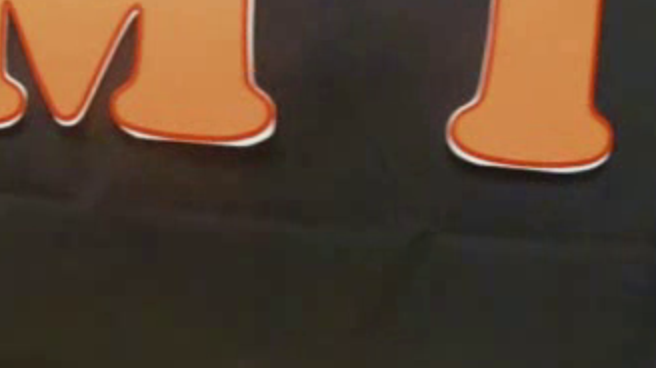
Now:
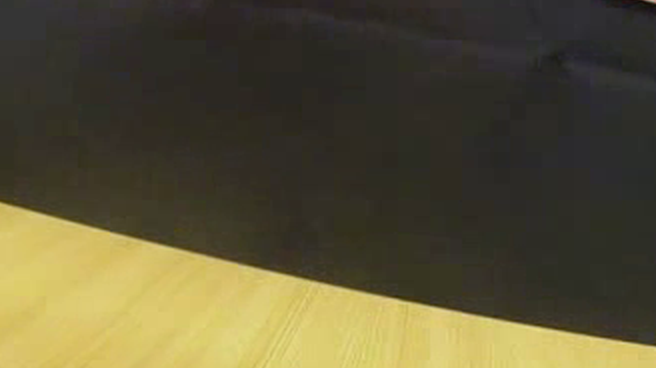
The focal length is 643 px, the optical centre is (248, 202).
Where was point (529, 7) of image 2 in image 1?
[397, 186]
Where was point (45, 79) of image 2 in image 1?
out of view
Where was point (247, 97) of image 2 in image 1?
[139, 286]
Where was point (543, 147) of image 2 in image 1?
[420, 309]
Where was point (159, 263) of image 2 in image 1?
out of view
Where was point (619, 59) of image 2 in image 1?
[486, 222]
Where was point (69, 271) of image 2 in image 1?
out of view
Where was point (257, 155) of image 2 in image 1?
[154, 336]
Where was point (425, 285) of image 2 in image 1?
out of view
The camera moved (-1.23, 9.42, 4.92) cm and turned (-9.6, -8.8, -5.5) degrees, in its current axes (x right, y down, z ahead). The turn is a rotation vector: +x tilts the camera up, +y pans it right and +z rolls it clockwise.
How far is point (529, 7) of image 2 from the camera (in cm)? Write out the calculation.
Same point in image 1: (397, 186)
Lens distortion: too large to triangulate
Estimated depth: about 48.1 cm
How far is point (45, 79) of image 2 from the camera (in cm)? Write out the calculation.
Same point in image 1: out of view, so can't triangulate
Estimated depth: about 66.7 cm
